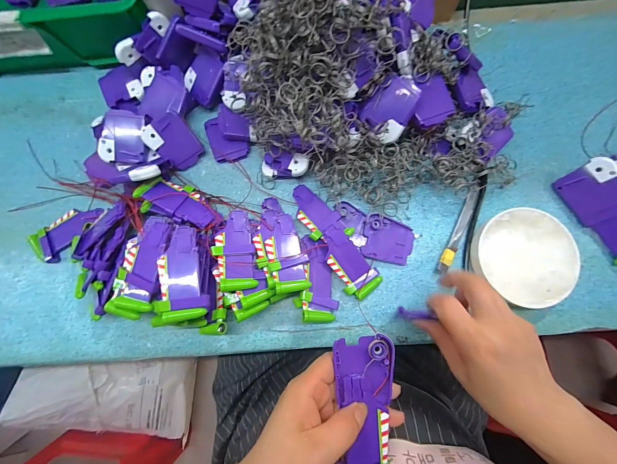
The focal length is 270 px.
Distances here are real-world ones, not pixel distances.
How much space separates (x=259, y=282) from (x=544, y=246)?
315 millimetres

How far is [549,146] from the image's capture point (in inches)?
13.45

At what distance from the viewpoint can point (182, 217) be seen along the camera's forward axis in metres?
0.303

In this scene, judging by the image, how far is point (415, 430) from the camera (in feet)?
0.889

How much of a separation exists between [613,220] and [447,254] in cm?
18.6

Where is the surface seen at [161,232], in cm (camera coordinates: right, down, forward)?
(-15.3, 0.0, 28.0)

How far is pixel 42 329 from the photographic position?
317 millimetres

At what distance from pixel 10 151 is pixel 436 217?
55.4 cm

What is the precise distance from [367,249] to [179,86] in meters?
0.301

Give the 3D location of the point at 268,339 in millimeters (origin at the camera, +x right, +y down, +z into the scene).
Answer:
(-46, 124, 311)

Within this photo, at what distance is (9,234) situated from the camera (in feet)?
1.118

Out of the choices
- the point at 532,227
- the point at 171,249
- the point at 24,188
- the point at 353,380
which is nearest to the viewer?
the point at 353,380

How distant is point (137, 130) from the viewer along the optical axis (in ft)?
1.076

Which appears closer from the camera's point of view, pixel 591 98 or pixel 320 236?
pixel 320 236

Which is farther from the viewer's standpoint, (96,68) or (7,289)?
(96,68)

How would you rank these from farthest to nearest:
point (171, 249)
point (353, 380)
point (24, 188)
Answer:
point (24, 188), point (171, 249), point (353, 380)

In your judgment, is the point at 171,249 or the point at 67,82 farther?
the point at 67,82

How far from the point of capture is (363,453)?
0.743ft

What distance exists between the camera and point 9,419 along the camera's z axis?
2.257ft

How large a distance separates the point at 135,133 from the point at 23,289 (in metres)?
0.231

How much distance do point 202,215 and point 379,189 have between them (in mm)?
212

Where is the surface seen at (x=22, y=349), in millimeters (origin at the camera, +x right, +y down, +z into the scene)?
(-334, 137, 315)

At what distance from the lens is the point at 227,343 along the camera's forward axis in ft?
1.019
